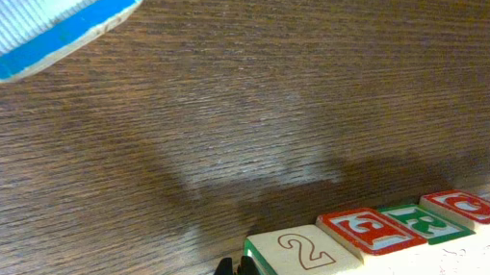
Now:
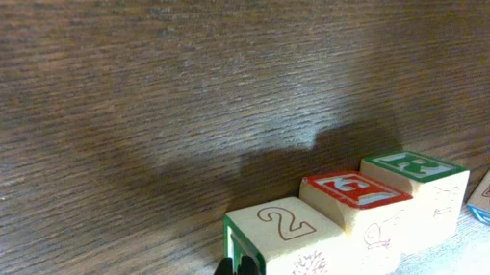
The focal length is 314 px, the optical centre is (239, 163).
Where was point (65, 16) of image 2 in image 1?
[155, 53]
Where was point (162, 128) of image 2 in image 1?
[221, 155]
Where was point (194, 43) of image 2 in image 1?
[258, 82]
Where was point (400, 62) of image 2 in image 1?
[436, 108]
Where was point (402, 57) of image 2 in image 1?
[438, 102]
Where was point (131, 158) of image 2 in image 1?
[191, 180]
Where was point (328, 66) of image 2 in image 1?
[371, 108]
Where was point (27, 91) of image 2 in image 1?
[113, 116]
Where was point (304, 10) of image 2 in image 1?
[356, 56]
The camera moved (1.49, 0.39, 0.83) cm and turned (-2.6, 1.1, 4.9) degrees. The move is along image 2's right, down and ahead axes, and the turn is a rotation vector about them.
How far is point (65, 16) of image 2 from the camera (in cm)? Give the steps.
In image 1: (155, 53)
Lens distortion: small
Without the rotation = (155, 53) rotated by (2.6, -1.1, -4.9) degrees = (137, 44)
Disparity in x = 137 - 65 = 72 px
Pixels from centre = 137 - 239 = -102 px
Depth = (focal length * move right - pixels from centre * move ahead) / disparity = (314 * 1.49 - (-102) * 0.83) / 72 = (467.86 - (-84.66)) / 72 = 552.52 / 72 = 7.7 cm
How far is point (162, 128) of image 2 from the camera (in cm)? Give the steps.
In image 1: (221, 155)
Lens distortion: small
Without the rotation = (221, 155) rotated by (2.6, -1.1, -4.9) degrees = (214, 143)
Disparity in x = 214 - 162 = 52 px
Pixels from centre = 214 - 239 = -25 px
Depth = (focal length * move right - pixels from centre * move ahead) / disparity = (314 * 1.49 - (-25) * 0.83) / 52 = (467.86 - (-20.75)) / 52 = 488.61 / 52 = 9.4 cm
